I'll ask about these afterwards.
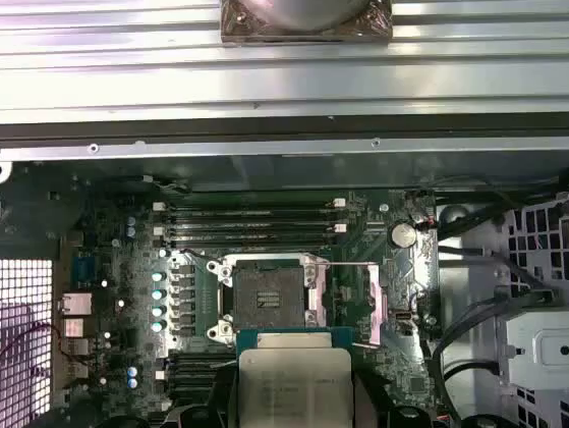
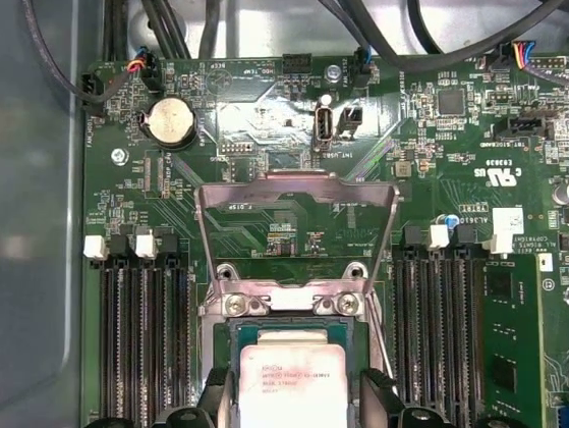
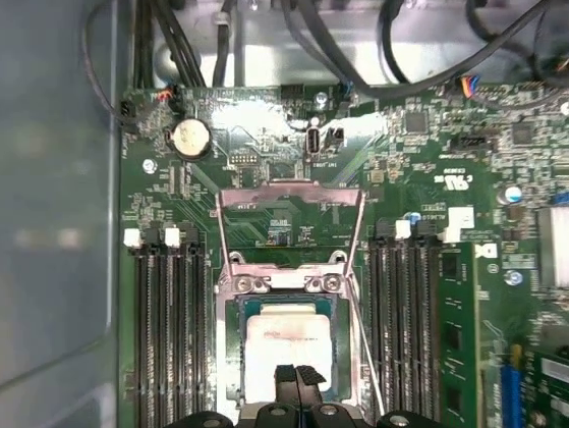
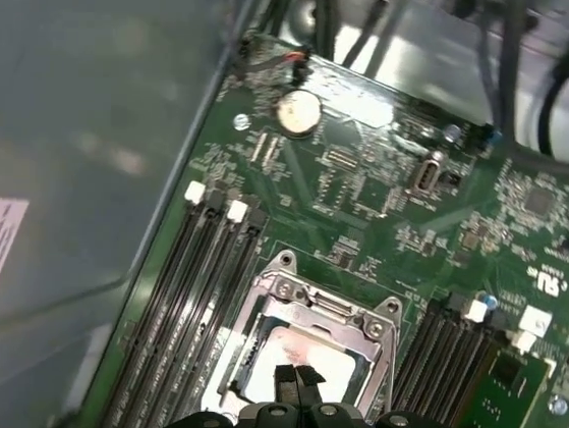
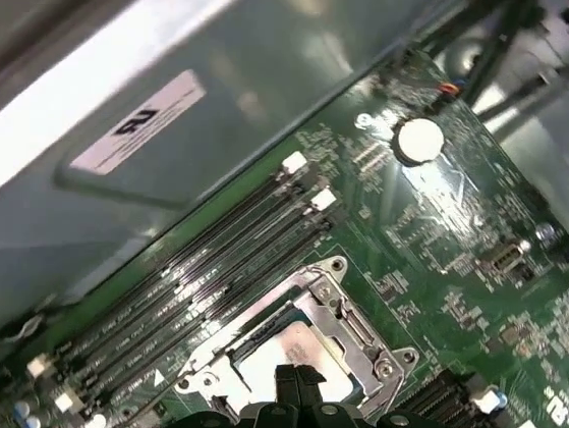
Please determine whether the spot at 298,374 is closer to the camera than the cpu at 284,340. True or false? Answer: true
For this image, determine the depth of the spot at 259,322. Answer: 18.9 centimetres
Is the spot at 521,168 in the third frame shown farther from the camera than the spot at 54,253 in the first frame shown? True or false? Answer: false
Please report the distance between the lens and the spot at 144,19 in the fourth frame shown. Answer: 11.0 centimetres
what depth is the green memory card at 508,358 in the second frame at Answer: 15.0 centimetres
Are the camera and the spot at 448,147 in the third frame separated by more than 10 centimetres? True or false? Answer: true
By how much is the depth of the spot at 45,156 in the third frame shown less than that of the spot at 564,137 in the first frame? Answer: 4.9 centimetres
